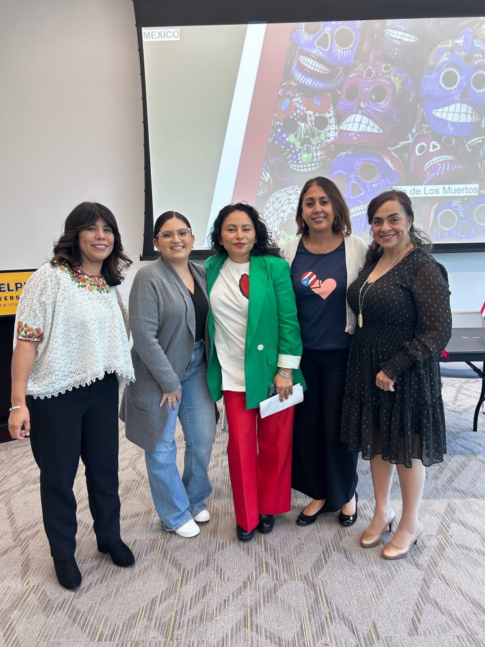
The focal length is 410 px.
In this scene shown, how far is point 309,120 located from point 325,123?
0.49 ft

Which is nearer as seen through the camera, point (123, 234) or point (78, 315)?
point (78, 315)

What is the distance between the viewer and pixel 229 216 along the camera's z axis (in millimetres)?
1798

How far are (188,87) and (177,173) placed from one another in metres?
0.77

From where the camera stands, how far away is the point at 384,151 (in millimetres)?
3920

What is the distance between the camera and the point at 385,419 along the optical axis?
5.65 ft

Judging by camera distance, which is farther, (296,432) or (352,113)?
(352,113)

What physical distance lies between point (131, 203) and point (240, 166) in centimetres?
115

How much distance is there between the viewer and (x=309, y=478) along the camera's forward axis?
6.73 ft

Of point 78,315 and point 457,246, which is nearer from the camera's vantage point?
point 78,315

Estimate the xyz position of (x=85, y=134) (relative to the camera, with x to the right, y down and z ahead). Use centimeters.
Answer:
(-152, -183, 398)

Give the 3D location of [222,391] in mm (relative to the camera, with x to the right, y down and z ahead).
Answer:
(-95, 317, 1923)

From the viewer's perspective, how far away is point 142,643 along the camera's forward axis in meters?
1.44

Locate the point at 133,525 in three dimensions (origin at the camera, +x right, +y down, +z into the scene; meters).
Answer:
(-0.55, 1.02, 2.10)

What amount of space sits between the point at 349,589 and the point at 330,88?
391cm

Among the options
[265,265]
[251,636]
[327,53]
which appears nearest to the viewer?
[251,636]

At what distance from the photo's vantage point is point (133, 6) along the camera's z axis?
12.4 feet

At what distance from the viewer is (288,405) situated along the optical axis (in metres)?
1.86

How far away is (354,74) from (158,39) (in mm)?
1810

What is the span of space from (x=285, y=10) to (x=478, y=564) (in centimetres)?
429

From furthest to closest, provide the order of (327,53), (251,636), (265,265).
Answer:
(327,53) > (265,265) > (251,636)

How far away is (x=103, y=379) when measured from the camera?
1641mm

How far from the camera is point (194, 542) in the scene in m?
1.96
